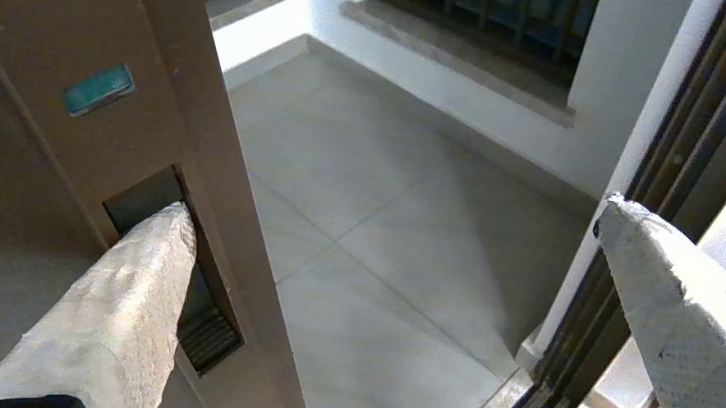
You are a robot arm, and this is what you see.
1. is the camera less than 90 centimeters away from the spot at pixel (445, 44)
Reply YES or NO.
NO.
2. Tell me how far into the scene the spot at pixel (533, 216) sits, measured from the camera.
It's 161.4 centimeters away.
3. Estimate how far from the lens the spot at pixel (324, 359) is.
The camera is 132.0 centimeters from the spot at pixel (324, 359).
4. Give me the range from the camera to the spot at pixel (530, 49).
Somewhere near 155.5 centimeters.
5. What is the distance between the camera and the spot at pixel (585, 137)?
Approximately 143.8 centimeters.
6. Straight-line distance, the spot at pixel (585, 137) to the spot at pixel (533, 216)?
About 28.7 centimeters apart.
